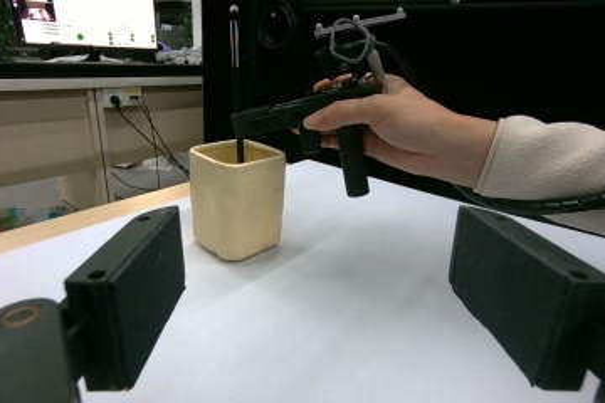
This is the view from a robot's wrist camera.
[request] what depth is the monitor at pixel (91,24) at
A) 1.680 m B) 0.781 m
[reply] A
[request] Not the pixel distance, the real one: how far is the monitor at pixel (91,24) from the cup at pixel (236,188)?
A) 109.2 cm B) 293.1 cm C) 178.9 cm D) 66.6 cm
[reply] C
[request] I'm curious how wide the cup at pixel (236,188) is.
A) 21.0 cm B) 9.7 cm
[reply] B
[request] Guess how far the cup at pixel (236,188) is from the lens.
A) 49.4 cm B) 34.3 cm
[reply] B
